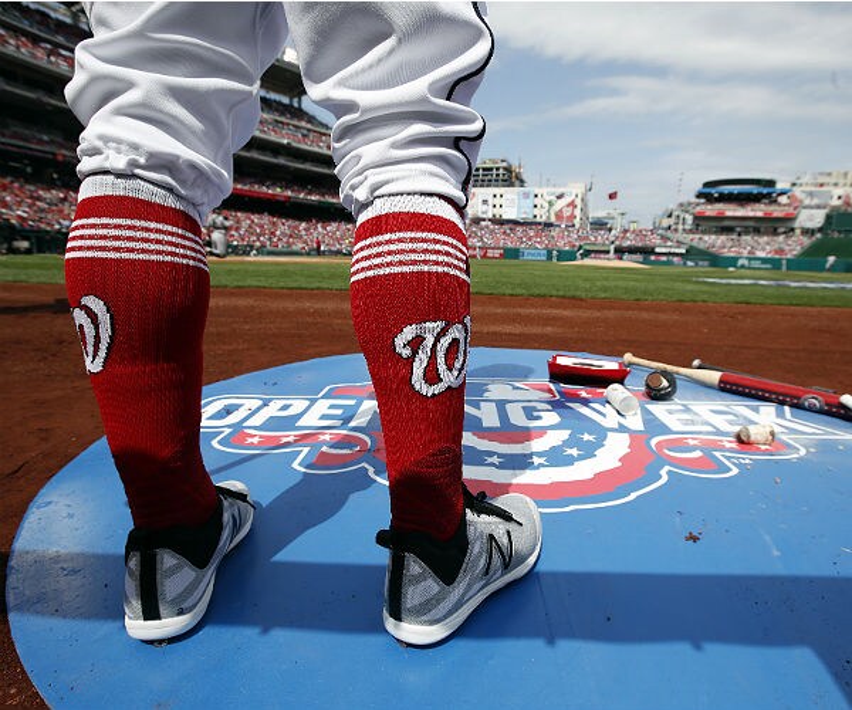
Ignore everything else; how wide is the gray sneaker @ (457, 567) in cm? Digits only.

9.2

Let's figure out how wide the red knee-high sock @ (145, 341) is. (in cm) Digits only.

12.3

